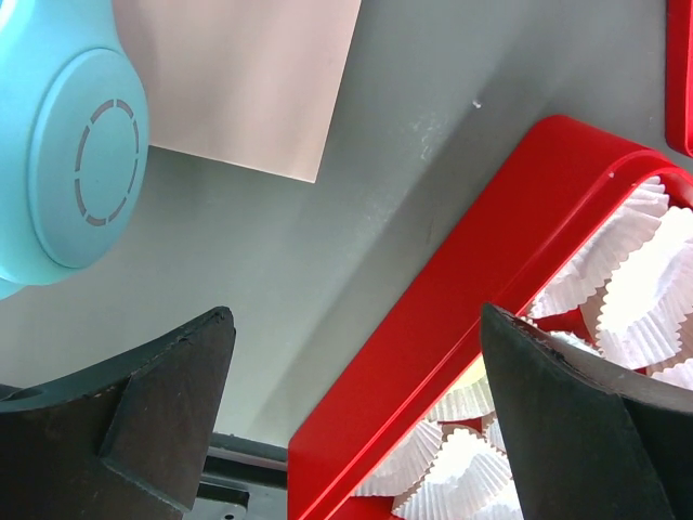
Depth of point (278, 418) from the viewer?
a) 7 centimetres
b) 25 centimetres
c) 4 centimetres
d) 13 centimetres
b)

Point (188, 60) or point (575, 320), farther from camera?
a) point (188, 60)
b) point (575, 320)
b)

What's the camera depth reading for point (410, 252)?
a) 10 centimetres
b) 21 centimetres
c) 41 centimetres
b)

